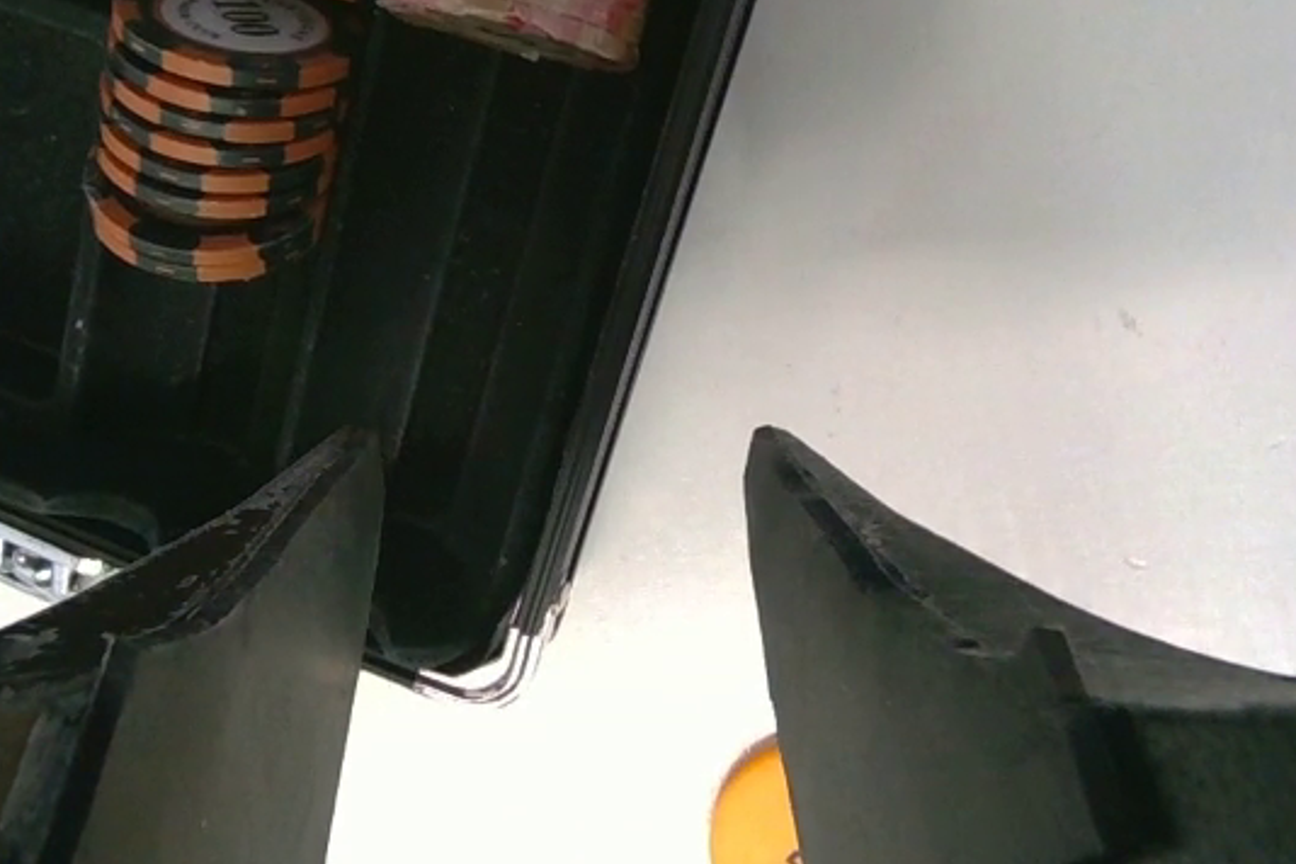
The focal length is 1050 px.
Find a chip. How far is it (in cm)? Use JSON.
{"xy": [241, 35], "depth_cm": 16.2}
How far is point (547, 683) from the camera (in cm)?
21.1
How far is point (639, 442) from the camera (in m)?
0.196
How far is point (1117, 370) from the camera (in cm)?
17.4
